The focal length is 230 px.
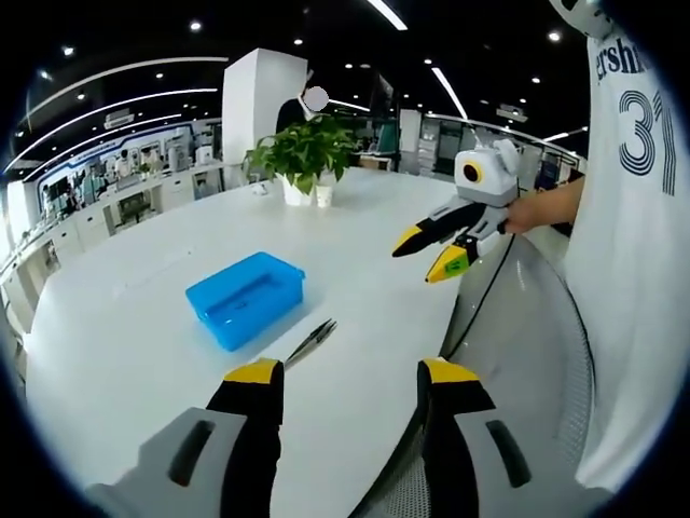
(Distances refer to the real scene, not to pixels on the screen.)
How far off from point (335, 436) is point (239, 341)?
0.175m

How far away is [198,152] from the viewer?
2.563 metres

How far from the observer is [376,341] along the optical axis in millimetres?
299

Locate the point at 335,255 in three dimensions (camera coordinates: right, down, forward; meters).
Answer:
(-0.027, -0.011, 0.508)

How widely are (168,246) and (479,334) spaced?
0.773 metres

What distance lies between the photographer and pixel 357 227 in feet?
2.153

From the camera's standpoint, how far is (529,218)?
0.755 ft

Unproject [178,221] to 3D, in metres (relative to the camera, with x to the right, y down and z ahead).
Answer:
(-0.657, -0.150, 0.694)

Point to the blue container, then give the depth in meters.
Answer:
(246,297), 0.362 meters

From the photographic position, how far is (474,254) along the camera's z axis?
216 mm

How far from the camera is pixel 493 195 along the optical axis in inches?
8.48

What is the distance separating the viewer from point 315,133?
2.275 ft

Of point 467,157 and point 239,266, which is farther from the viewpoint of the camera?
point 239,266

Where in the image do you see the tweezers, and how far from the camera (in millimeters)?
[311,340], 295 millimeters

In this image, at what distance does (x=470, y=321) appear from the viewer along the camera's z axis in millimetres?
313

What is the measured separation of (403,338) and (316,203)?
2.147 feet

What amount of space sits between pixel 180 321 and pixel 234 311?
0.340 feet

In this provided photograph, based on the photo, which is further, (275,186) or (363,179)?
(363,179)

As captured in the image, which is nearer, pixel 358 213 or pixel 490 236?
pixel 490 236
